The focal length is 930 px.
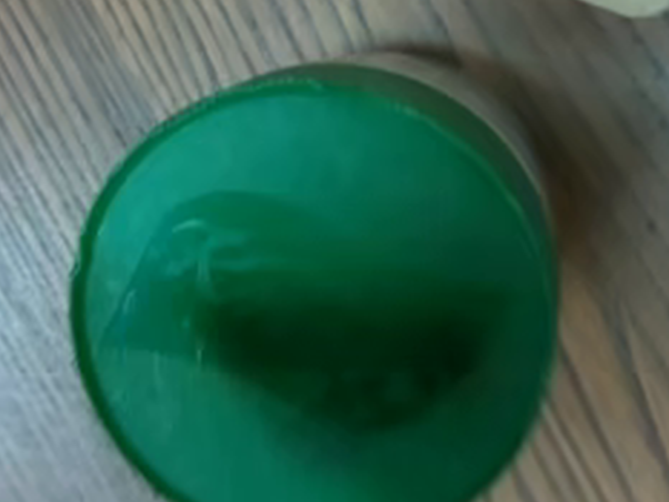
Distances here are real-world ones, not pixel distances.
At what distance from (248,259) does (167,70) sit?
0.096 metres

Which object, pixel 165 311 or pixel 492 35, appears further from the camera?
pixel 492 35

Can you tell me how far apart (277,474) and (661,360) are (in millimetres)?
105

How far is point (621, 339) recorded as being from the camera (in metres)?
0.202

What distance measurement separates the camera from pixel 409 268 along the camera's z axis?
12.3 cm

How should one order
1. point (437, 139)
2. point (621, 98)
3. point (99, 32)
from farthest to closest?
point (99, 32)
point (621, 98)
point (437, 139)

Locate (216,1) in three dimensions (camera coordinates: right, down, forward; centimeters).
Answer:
(-2.6, -5.5, 20.4)

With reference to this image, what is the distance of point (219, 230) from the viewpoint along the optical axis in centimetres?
12.7

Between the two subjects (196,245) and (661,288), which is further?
(661,288)

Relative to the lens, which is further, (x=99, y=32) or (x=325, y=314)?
(x=99, y=32)

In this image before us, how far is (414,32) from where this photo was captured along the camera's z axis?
0.197 m

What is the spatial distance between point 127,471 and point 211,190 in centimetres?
12.8

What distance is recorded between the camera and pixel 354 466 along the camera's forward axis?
130mm

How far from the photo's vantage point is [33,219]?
225mm

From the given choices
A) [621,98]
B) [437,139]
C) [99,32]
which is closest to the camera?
[437,139]

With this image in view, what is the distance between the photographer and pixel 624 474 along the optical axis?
20.9 centimetres

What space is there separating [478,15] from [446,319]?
0.093m

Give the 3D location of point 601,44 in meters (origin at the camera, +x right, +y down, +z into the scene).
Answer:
(0.056, -0.044, 0.189)

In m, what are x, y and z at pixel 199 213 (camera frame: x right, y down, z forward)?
(-0.018, -0.005, 0.127)

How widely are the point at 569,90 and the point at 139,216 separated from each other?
0.103m

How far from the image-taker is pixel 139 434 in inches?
5.32

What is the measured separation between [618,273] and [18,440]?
0.148 m

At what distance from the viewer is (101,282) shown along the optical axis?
13.1 cm
